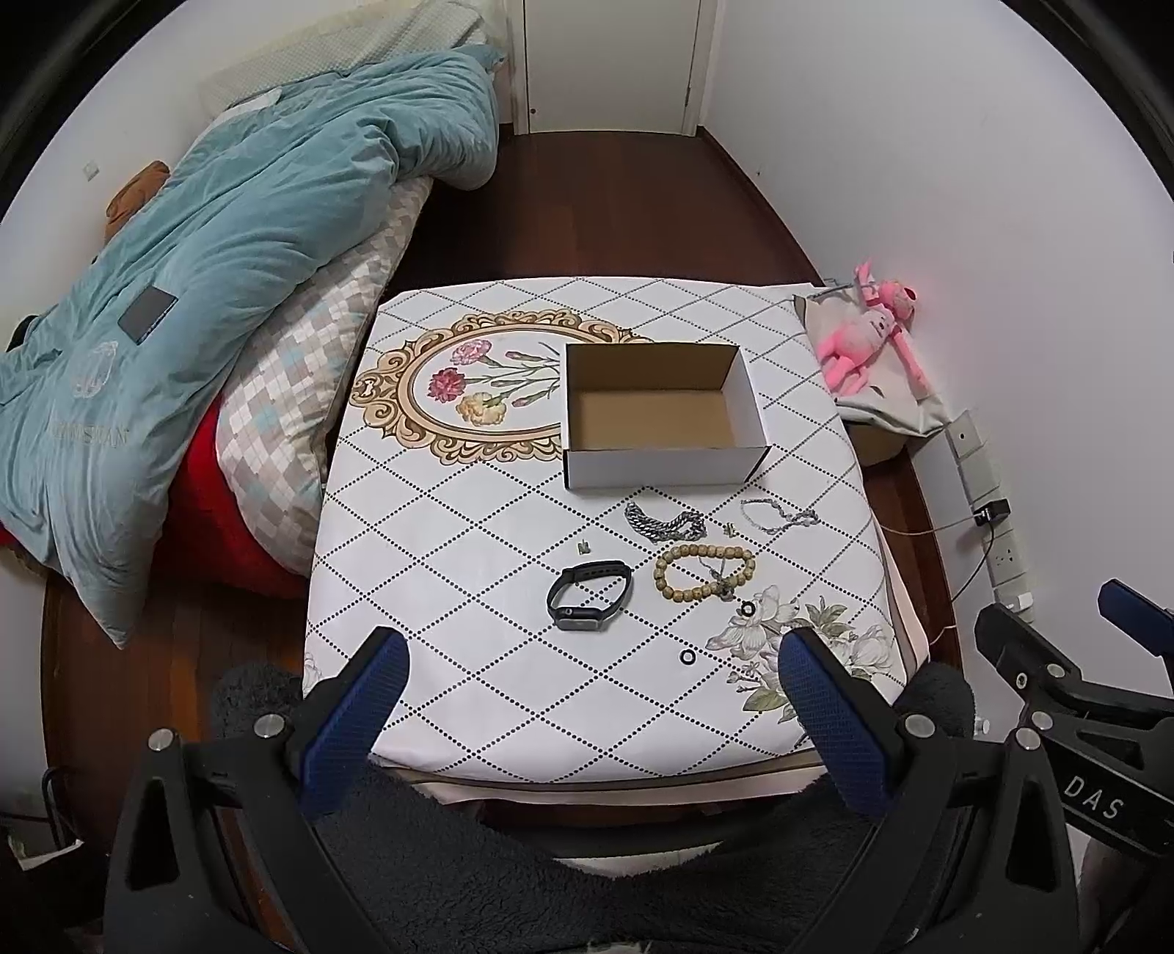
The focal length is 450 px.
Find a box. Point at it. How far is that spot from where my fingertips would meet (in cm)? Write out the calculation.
Where the fingertips would meet: at (590, 616), depth ≈ 13.1 cm
Box: at (658, 412), depth ≈ 45.1 cm
Forward = object depth − fingertip depth = 45.1 − 13.1 = 32.0 cm
Right of the fingertips ≈ 6.8 cm
Down from the fingertips ≈ -12.4 cm
Straight-line distance = √(forward² + right² + down²) = √(32.0² + 6.8² + (-12.4)²) = 35.0 cm
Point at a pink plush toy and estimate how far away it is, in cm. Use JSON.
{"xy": [862, 336], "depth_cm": 79.2}
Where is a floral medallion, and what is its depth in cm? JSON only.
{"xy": [470, 389], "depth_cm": 45.9}
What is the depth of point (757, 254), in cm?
127.5
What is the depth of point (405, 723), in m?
0.321
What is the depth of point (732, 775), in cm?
32.4
